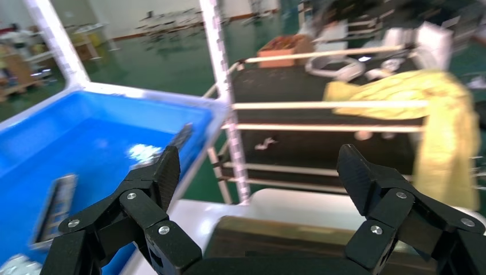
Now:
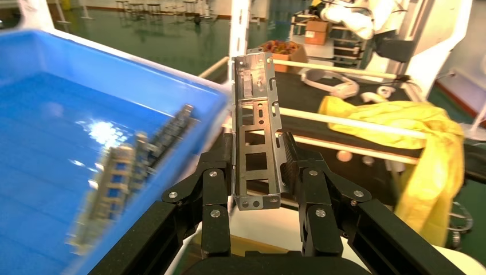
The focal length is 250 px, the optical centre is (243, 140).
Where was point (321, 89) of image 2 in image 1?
[325, 76]
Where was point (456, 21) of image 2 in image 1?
out of view
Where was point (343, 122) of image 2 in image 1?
[345, 105]
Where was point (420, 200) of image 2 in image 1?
[435, 165]
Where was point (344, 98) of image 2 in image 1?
[348, 81]
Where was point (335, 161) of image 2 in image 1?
[354, 141]
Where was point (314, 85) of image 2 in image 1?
[317, 74]
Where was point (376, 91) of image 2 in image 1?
[381, 67]
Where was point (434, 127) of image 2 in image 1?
[434, 93]
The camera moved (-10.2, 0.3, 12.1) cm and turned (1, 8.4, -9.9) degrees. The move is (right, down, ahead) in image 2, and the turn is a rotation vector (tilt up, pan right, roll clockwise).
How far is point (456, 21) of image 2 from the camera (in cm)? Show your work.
In image 1: out of view, so can't triangulate
Depth ≈ 141.4 cm
